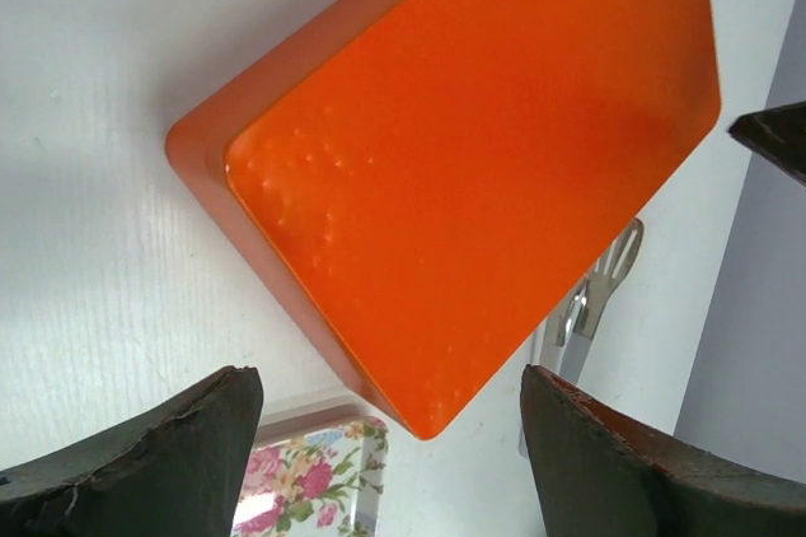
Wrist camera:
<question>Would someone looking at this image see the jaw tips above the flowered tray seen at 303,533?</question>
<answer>yes</answer>
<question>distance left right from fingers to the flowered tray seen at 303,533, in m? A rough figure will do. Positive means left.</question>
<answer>+0.06</answer>
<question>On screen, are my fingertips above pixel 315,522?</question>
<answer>yes</answer>
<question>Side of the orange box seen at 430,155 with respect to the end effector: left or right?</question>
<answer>right</answer>
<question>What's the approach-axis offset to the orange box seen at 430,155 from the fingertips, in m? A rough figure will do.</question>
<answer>0.13</answer>
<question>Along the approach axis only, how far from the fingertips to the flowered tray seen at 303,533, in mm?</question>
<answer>35</answer>
